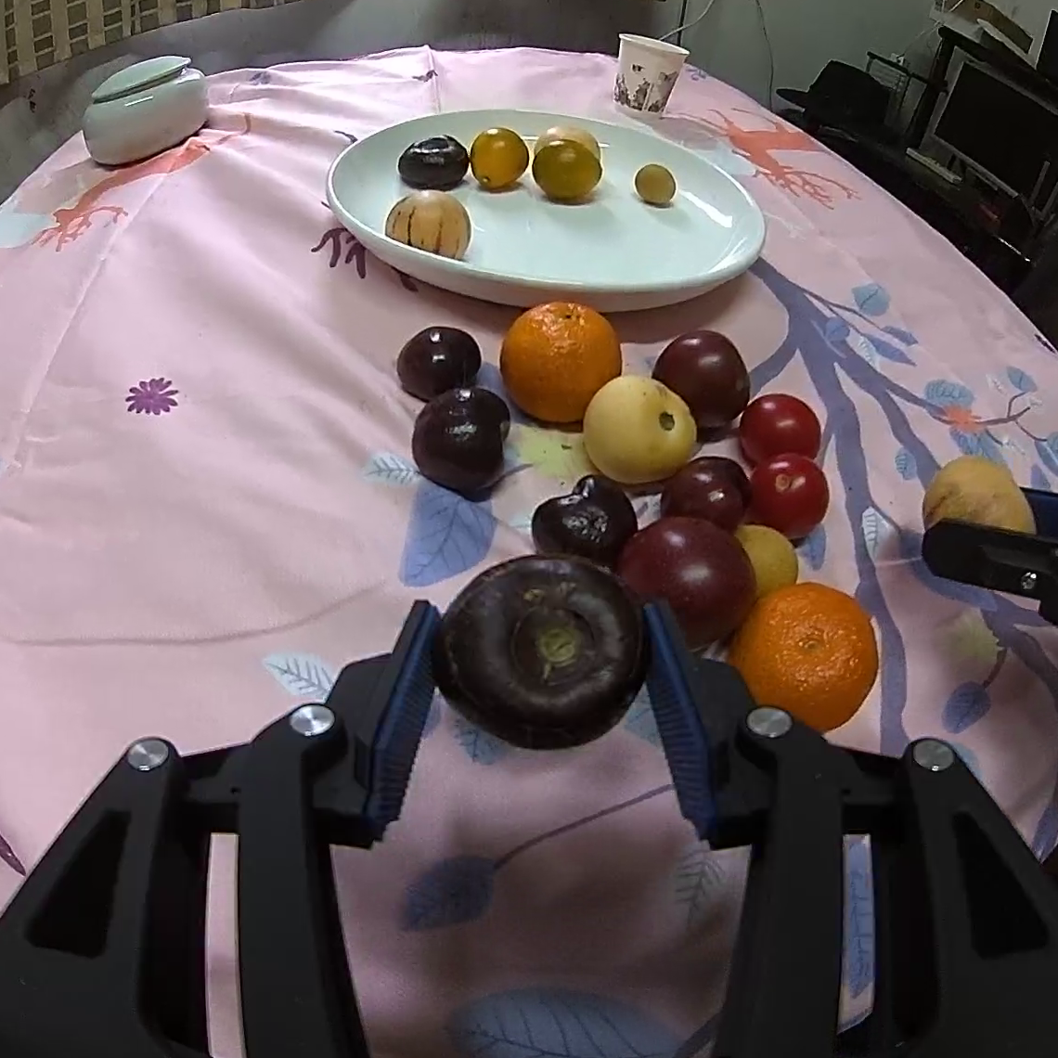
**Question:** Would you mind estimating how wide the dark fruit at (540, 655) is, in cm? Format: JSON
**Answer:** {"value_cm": 4.1}

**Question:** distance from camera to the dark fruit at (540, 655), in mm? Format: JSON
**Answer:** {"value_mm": 106}

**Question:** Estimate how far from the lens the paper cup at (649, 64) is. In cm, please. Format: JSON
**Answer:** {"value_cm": 44.9}

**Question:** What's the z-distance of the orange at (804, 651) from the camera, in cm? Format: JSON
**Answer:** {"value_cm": 13.6}

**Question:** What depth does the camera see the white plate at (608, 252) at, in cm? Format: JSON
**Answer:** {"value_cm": 29.9}

